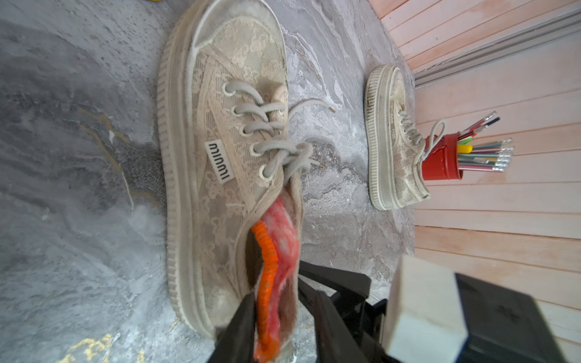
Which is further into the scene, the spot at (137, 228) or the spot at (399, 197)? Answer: the spot at (399, 197)
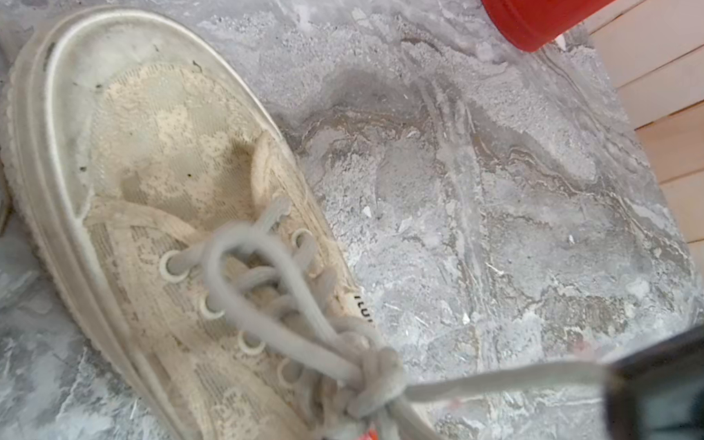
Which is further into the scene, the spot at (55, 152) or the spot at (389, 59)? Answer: the spot at (389, 59)
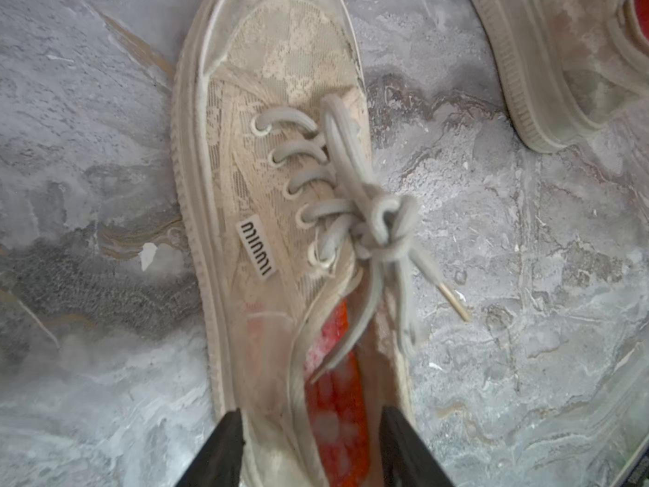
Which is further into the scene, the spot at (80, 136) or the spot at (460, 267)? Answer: the spot at (460, 267)
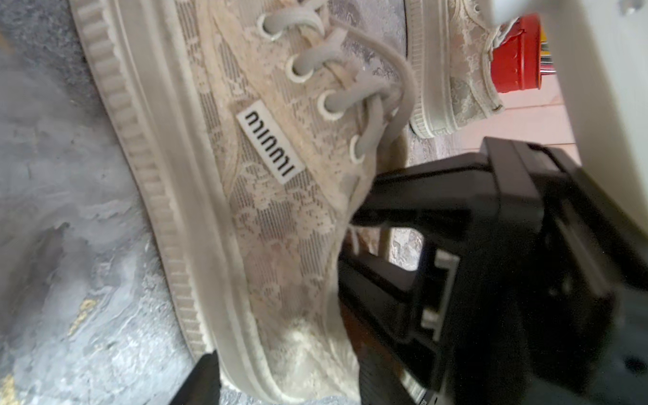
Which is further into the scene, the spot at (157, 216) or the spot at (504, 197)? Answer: the spot at (157, 216)
